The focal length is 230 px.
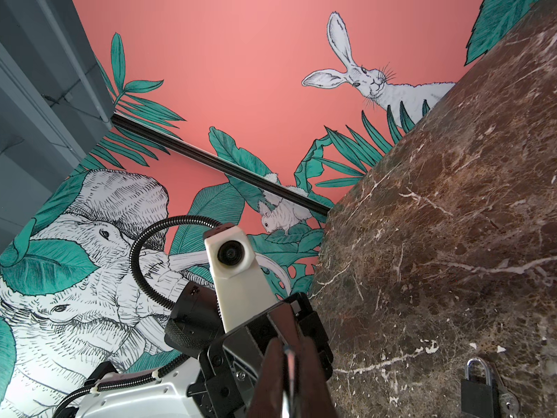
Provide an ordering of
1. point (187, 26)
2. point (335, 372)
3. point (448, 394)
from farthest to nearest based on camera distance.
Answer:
point (187, 26) → point (335, 372) → point (448, 394)

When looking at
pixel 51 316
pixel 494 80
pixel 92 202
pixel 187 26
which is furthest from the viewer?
pixel 92 202

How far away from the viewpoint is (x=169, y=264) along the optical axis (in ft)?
2.662

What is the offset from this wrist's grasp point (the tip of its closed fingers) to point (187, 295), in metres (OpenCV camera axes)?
(-0.102, 0.036, 0.166)

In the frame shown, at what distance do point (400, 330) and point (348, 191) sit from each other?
1.880ft

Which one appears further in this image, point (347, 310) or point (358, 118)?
point (358, 118)

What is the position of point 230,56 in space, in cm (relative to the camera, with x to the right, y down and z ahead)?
(-12.5, -37.4, 63.7)

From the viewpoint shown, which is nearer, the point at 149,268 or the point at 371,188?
the point at 371,188

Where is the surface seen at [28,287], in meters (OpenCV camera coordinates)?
(-0.716, 0.212, 0.696)

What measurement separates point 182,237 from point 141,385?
0.576 m

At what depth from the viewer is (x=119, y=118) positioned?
979 millimetres

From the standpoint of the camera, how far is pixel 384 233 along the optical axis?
0.504 meters

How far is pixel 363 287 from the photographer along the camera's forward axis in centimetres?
50.2

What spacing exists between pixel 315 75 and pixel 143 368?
899 mm

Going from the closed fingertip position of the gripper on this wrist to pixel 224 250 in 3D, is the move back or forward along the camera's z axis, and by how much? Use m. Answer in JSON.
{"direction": "forward", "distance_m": 0.093}

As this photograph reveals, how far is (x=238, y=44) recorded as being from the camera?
60.5 cm

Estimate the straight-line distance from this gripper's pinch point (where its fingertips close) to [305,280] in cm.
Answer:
84.4

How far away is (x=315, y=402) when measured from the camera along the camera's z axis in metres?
0.059

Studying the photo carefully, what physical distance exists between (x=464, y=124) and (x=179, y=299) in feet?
1.627

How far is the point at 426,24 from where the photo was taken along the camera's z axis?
440 mm

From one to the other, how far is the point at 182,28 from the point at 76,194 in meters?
0.617

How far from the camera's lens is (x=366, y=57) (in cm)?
52.1

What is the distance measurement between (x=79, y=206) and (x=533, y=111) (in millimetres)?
1119

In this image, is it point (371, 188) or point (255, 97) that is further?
point (255, 97)

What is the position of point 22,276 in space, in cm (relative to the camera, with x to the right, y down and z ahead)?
(-73.8, 18.4, 70.3)

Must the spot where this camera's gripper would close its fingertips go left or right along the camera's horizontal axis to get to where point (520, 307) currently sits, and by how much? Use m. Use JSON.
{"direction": "right", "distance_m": 0.235}

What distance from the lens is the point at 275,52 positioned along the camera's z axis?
587 millimetres
